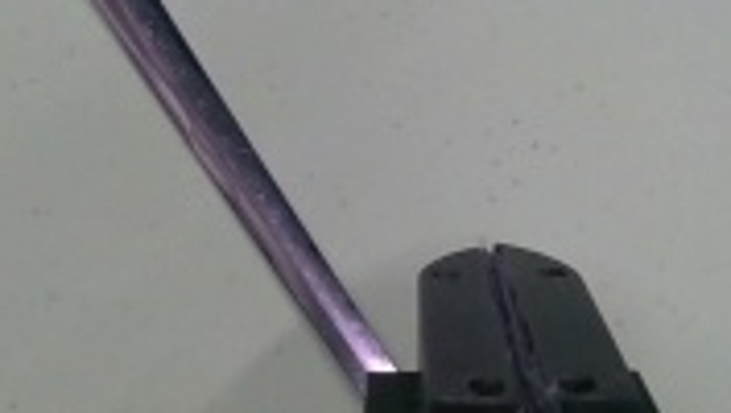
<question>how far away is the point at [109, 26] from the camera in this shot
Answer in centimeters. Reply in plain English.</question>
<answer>From the viewpoint of this photo, the point at [109, 26] is 14.4 cm away.</answer>
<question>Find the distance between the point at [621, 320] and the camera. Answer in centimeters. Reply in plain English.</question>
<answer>From the lens, the point at [621, 320] is about 11.7 cm away.</answer>
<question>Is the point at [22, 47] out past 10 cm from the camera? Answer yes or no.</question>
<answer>yes</answer>
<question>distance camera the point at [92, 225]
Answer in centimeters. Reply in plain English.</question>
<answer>From the lens, the point at [92, 225] is about 12.7 cm away.</answer>
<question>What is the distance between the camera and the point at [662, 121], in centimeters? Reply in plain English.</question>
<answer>From the lens, the point at [662, 121] is about 13.2 cm away.</answer>
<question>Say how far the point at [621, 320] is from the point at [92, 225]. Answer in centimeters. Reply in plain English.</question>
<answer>The point at [621, 320] and the point at [92, 225] sit about 7.4 cm from each other.</answer>
